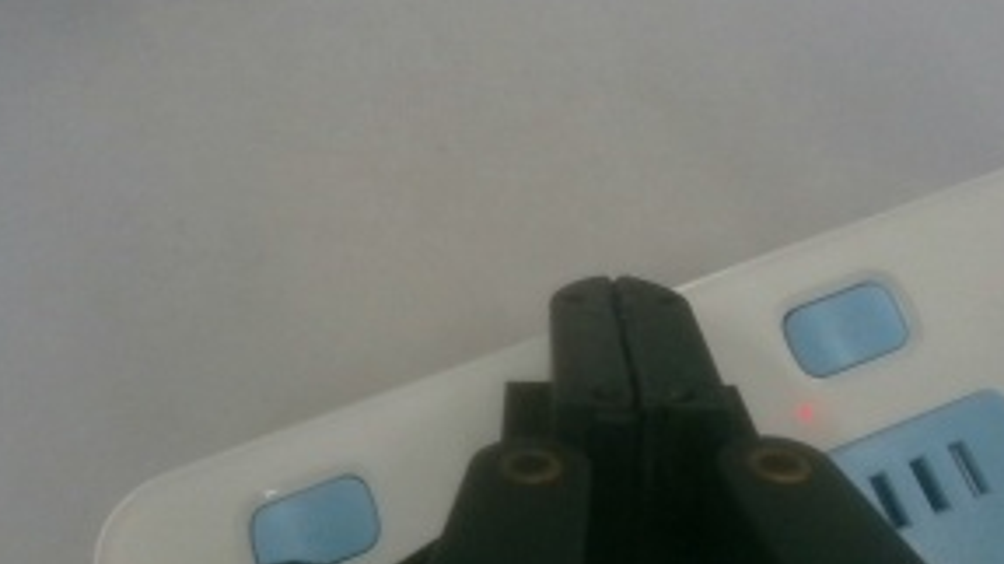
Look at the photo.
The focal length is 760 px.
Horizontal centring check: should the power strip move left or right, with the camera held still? Left.
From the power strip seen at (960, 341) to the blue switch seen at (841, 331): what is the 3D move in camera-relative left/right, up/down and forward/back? Left: 1.8 cm, up: 0.2 cm, forward: 0.1 cm.
